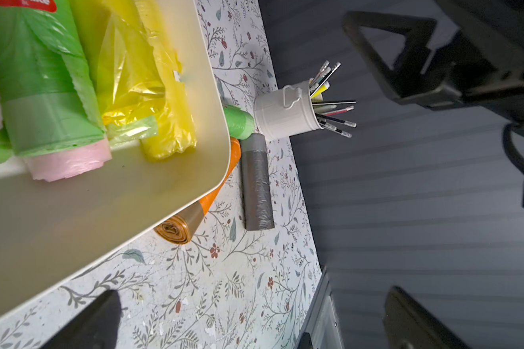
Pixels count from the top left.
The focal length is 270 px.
hey, in this photo is the yellow roll near (127, 82) on the left or right side of the grey roll near (254, 164)? Format: JSON Answer: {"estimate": "left"}
Down or up — which way should the gripper shift in the frame to retreat from the yellow roll near (127, 82)? Format: JSON Answer: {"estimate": "down"}
Toward the grey roll near (254, 164): does the yellow roll near (127, 82) go closer to the camera or farther from the camera? Format: JSON Answer: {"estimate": "farther"}
which way does the yellow roll near (127, 82) move in the image to get to the grey roll near (254, 164), up or down? Format: JSON Answer: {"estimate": "down"}
